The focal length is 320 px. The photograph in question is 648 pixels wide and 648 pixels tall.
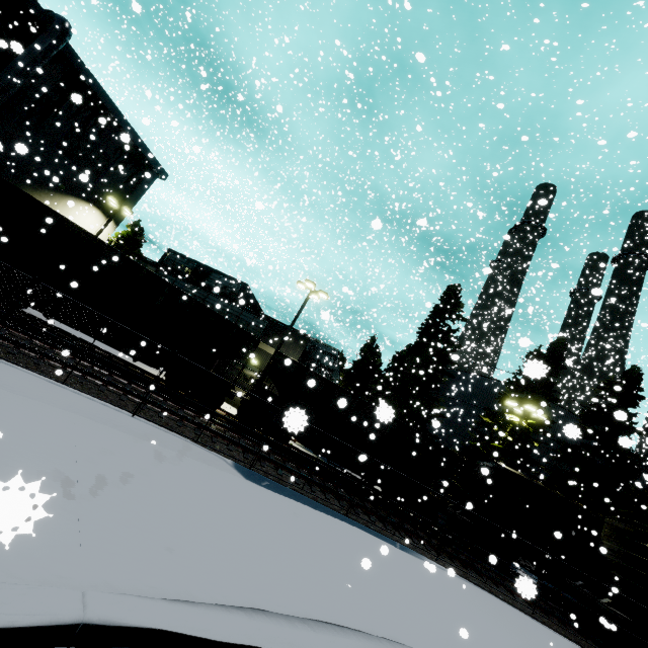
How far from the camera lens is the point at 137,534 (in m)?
4.23

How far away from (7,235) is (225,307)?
1724 cm

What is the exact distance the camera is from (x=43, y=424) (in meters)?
5.72

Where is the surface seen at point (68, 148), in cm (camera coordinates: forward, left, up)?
(2495, 1969, 1353)

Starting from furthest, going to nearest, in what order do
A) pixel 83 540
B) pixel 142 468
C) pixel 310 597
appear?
1. pixel 142 468
2. pixel 310 597
3. pixel 83 540

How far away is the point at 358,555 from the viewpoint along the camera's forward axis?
7.98 m

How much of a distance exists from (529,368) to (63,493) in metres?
5.69

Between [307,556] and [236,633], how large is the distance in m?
3.17

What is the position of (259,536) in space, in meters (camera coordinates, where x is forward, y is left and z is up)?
(6.07, 1.20, -3.97)

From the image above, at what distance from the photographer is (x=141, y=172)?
30.7 meters

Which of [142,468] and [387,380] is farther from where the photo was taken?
[387,380]

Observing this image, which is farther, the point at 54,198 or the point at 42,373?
the point at 54,198

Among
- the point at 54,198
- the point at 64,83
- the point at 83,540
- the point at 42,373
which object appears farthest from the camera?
the point at 54,198

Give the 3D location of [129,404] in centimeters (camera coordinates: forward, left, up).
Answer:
(1016, 611, -253)

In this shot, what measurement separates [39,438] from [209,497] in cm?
307

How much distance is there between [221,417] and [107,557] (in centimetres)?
1299

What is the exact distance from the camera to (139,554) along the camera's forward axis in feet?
12.8

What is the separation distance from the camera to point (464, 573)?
12594 millimetres

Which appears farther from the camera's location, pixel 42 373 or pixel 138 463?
pixel 42 373

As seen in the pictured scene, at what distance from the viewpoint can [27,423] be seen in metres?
5.46

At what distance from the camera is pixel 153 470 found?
635 cm

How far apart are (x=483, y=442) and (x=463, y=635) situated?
68.6 ft

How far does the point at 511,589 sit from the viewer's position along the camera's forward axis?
43.2 ft
